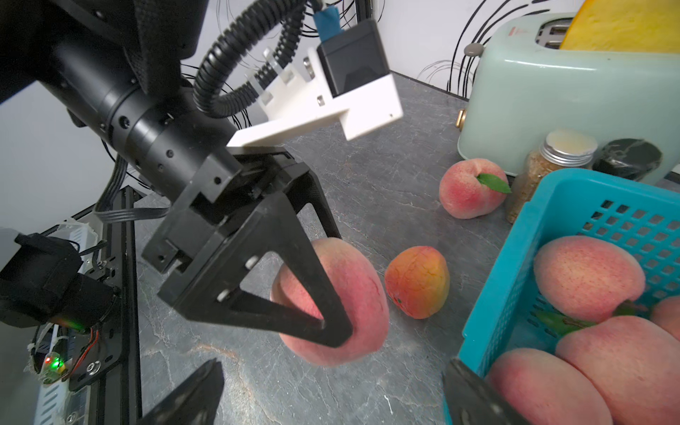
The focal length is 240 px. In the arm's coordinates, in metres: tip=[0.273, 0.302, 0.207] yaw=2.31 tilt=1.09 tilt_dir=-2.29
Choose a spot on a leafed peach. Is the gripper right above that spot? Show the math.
Leafed peach: at (471, 191)
Where the gripper would land: (373, 375)
Error right in the image ≈ 0.140 m
Error up in the image ≈ 0.176 m
Image right, in the arm's axes = (cos(yaw), sin(yaw)) = (cos(2.31), sin(2.31)) = (-0.674, 0.739)
Image up, in the arm's axes = (-sin(yaw), cos(yaw)) = (-0.739, -0.674)
Move = error right × image right + error up × image up = 0.140 × (-0.674, 0.739) + 0.176 × (-0.739, -0.674) = (-0.224, -0.015) m
Goal = tip + move = (0.273, 0.302) + (-0.224, -0.015) = (0.049, 0.287) m
Distance to move = √((-0.224)² + (-0.015)²) = 0.225 m
Lined up (within 0.02 m)? 0.225 ≥ 0.02, so no
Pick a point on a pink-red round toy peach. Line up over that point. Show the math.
Pink-red round toy peach: at (353, 294)
Where the gripper would land: (373, 375)
Error right in the image ≈ 0.005 m (measured in the arm's xy plane; from this camera angle, the point appears left of the landing spot)
Error up in the image ≈ 0.026 m
Image right, in the arm's axes = (cos(yaw), sin(yaw)) = (cos(2.31), sin(2.31)) = (-0.674, 0.739)
Image up, in the arm's axes = (-sin(yaw), cos(yaw)) = (-0.739, -0.674)
Move = error right × image right + error up × image up = 0.005 × (-0.674, 0.739) + 0.026 × (-0.739, -0.674) = (-0.023, -0.014) m
Goal = tip + move = (0.273, 0.302) + (-0.023, -0.014) = (0.250, 0.288) m
Distance to move = √((-0.023)² + (-0.014)²) = 0.027 m
Lined up to begin with (within 0.02 m)? 0.027 ≥ 0.02, so no
